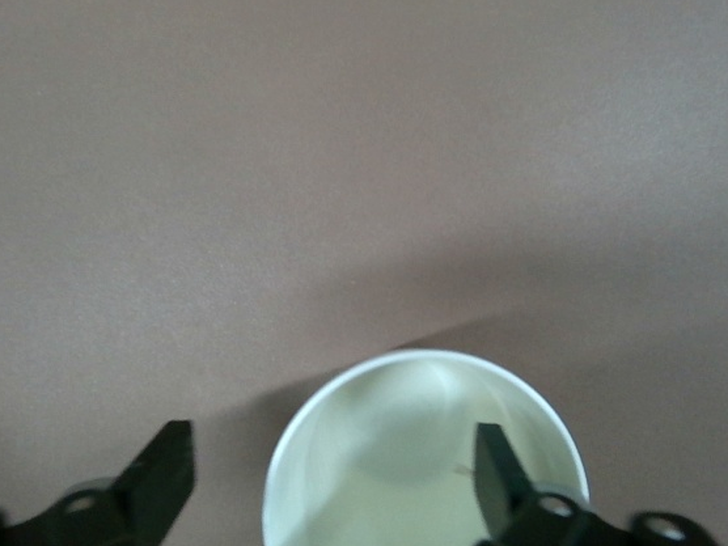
The camera's distance to the spot at pixel (589,537) comes out to 0.101 m.
From the viewpoint of this photo, the small cream-white handleless cup located at (420,468) is 0.200 m away.
Of the spot at pixel (667,545) and the spot at pixel (178,341), the more distant from the viewpoint is the spot at pixel (178,341).
The spot at pixel (477,219) is at a depth of 0.205 m.
The spot at pixel (161,287) sits 0.207 m from the camera.
